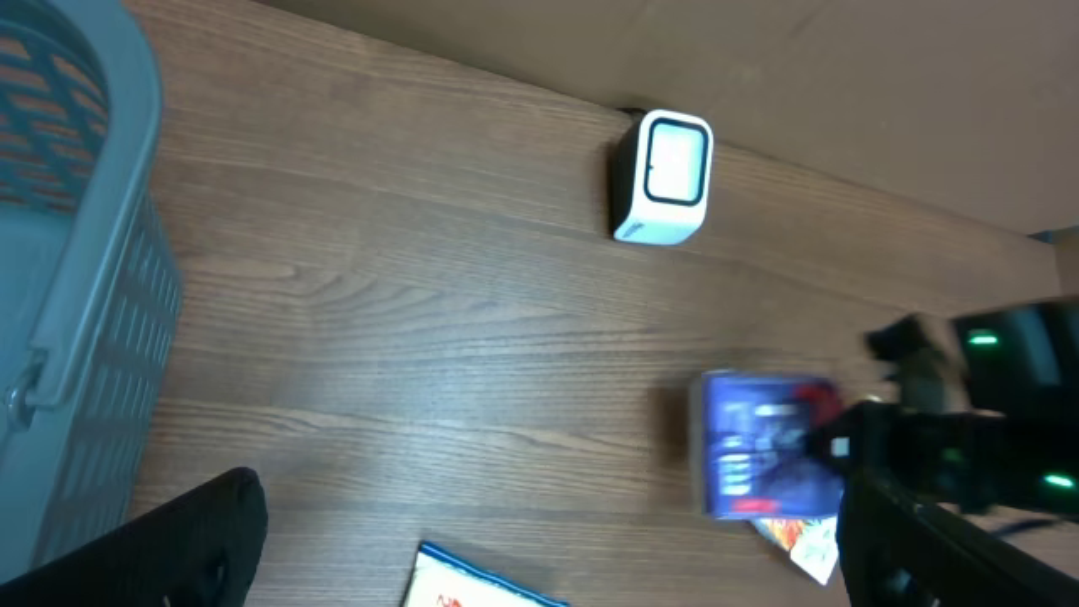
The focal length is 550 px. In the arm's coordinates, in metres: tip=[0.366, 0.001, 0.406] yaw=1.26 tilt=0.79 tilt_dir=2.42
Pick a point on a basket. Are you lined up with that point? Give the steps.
Basket: pixel (88, 263)
Spot straight below the gripper: (359, 453)
Gap right in the picture ≈ -0.123 m
Gap up in the picture ≈ 0.072 m
Picture right, in the arm's axes = (cos(yaw), sin(yaw)) = (cos(1.26), sin(1.26)) = (0.306, 0.952)
Picture up, in the arm's axes = (-sin(yaw), cos(yaw)) = (-0.952, 0.306)
Move = gap right × picture right + gap up × picture up = -0.123 × (0.306, 0.952) + 0.072 × (-0.952, 0.306) = (-0.106, -0.095) m
New position = tip + move = (0.366, 0.001) + (-0.106, -0.095) = (0.260, -0.094) m
Distance to move = √((-0.106)² + (-0.095)²) = 0.142 m
Lined up (within 0.02 m)? 0.142 ≥ 0.02, so no
